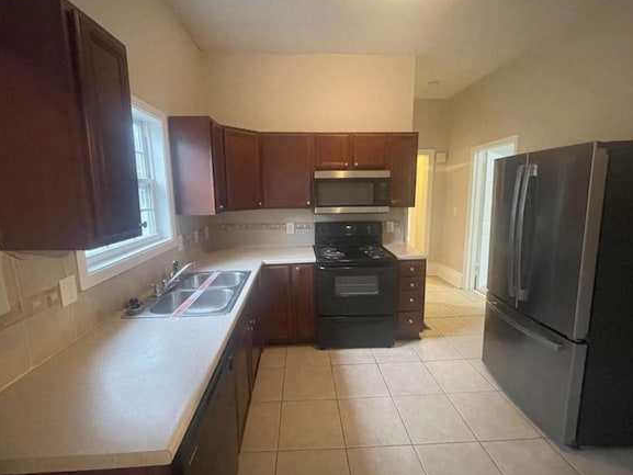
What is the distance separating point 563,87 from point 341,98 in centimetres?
205

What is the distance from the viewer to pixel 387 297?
2878 millimetres

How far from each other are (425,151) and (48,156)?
4.76 meters

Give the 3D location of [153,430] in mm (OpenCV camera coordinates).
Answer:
(-458, 540, 850)

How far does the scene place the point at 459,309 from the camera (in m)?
3.86

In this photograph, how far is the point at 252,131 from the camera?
3071mm

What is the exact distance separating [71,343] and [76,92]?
1.03 metres

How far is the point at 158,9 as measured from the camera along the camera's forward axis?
2136 millimetres

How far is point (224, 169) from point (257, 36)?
4.30 ft

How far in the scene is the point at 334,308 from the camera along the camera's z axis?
2.88 metres

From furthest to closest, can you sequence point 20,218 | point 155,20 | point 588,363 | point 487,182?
1. point 487,182
2. point 155,20
3. point 588,363
4. point 20,218

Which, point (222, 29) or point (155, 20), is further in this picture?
point (222, 29)

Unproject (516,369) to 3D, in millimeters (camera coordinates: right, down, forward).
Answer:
(1411, 930, 2167)

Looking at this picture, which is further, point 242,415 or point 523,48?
point 523,48

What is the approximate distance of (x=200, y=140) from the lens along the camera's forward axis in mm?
2422

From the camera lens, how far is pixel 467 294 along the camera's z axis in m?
4.34

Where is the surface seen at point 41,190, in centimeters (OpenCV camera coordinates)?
(-91, -16, 99)

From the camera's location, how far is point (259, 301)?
265 centimetres

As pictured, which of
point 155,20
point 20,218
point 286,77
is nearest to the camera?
point 20,218

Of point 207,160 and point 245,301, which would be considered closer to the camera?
point 245,301

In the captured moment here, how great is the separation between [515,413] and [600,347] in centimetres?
77

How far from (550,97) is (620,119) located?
2.60ft

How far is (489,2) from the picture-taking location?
2344 mm
